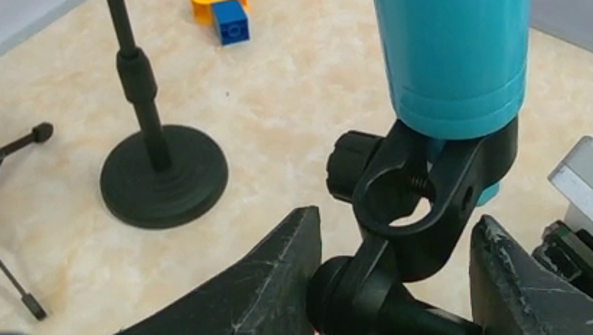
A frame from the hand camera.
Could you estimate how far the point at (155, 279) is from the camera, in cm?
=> 53.1 centimetres.
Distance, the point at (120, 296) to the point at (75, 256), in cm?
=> 5.7 centimetres.
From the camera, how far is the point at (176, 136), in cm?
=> 60.4 centimetres.
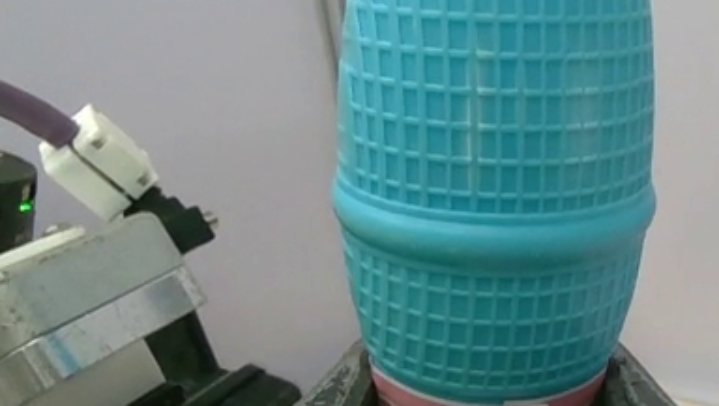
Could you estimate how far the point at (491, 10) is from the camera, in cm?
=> 8.5 centimetres.
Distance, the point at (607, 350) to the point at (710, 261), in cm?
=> 63.3 centimetres.
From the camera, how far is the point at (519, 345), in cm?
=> 9.8 centimetres.
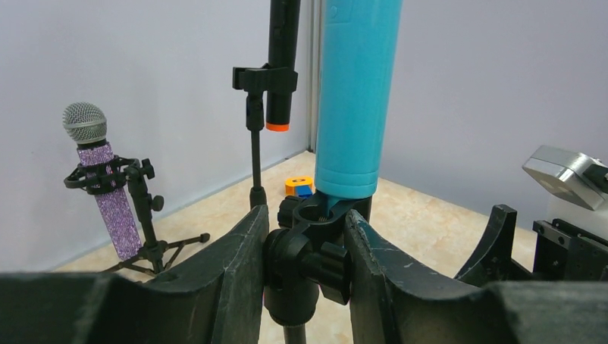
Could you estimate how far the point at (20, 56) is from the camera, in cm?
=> 44.8 centimetres.
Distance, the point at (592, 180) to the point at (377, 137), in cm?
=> 17.8 centimetres.
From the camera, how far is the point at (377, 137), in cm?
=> 13.5 centimetres.
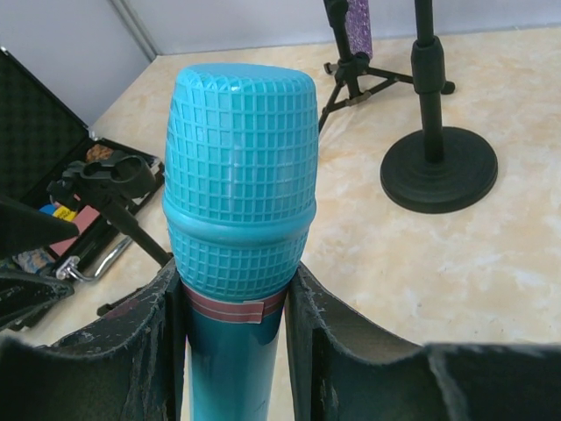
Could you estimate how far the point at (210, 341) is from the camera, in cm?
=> 11.6 centimetres.
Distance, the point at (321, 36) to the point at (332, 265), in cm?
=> 46.6 centimetres.
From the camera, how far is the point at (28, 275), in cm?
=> 26.7 centimetres.
